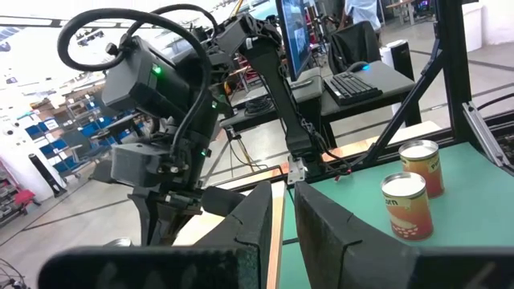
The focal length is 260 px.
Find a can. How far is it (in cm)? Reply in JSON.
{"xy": [404, 189], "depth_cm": 42.3}
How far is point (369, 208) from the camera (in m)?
0.549
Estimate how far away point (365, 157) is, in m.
0.675
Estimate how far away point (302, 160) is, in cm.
73.2
